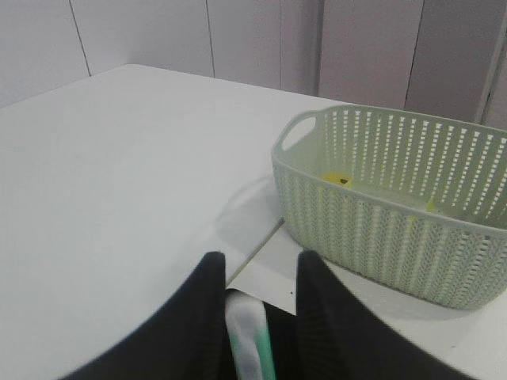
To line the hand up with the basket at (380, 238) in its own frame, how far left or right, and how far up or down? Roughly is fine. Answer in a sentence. Move the gripper 90 millimetres to the right and 74 millimetres down.
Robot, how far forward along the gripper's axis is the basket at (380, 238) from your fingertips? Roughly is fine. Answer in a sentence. Depth-wise, along the approach, the basket lies in front of the fingers by 153 millimetres.
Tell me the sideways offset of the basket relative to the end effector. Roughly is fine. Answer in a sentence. Measured left/right from the fingertips, the basket sits 90 millimetres to the right.
